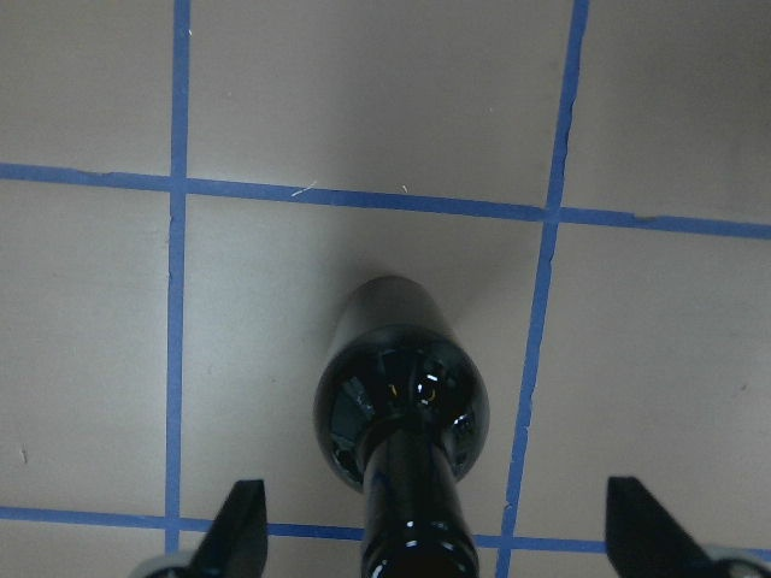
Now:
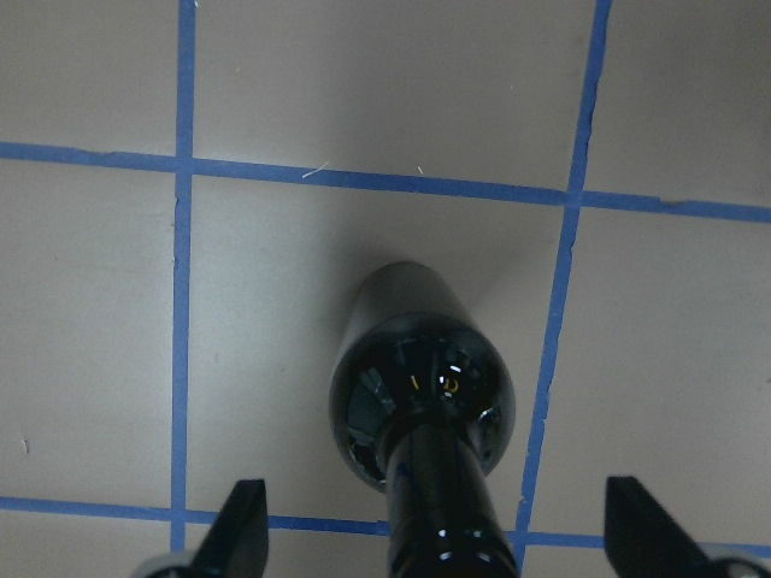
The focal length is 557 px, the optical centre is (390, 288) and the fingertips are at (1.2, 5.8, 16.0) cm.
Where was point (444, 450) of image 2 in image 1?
[417, 452]
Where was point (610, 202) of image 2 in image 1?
[586, 218]
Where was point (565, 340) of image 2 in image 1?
[546, 350]
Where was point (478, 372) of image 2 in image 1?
[454, 381]
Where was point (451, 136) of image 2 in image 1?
[434, 156]
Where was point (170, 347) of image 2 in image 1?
[164, 359]
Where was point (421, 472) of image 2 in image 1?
[394, 472]
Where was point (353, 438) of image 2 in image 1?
[336, 444]
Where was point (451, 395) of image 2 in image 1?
[427, 402]
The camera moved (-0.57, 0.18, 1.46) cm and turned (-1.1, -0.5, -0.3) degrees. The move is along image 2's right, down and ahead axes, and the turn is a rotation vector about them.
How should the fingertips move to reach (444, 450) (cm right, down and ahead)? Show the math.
In image 1: (417, 452)
Lens distortion: small
Without the rotation = (417, 452) rotated by (1.1, 0.5, 0.3) degrees = (421, 441)
Disparity in x = 421 - 444 = -23 px
Pixels from centre = 421 - 390 = 31 px
Depth = (focal length * move right - pixels from centre * move ahead) / disparity = (557 * (-0.57) - 31 * 1.46) / (-23) = (-317.49 - 45.26) / (-23) = -362.75 / (-23) = 15.8 cm
Right of the camera = (x - centre x) * depth / focal length = (444 - 390) * 15.8 / 557 = 1.5 cm
Down from the camera = (y - centre y) * depth / focal length = (450 - 288) * 15.8 / 557 = 4.6 cm
Offset = (right, down, depth) - fingertips = (1.5, 4.6, 15.8) - (1.2, 5.8, 16.0) = (0.3, -1.2, -0.2) cm
Between the fingers? maybe
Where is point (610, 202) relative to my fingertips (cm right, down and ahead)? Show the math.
In image 1: (586, 218)
Lens distortion: small
Without the rotation = (586, 218) rotated by (1.1, 0.5, 0.3) degrees = (592, 208)
Disparity in x = 592 - 610 = -18 px
Pixels from centre = 592 - 390 = 202 px
Depth = (focal length * move right - pixels from centre * move ahead) / disparity = (557 * (-0.57) - 202 * 1.46) / (-18) = (-317.49 - 294.92) / (-18) = -612.41 / (-18) = 34.0 cm
Right of the camera = (x - centre x) * depth / focal length = (610 - 390) * 34.0 / 557 = 13.4 cm
Down from the camera = (y - centre y) * depth / focal length = (202 - 288) * 34.0 / 557 = -5.2 cm
Offset = (right, down, depth) - fingertips = (13.4, -5.2, 34.0) - (1.2, 5.8, 16.0) = (12.2, -11.0, 18.0) cm
Between the fingers? no
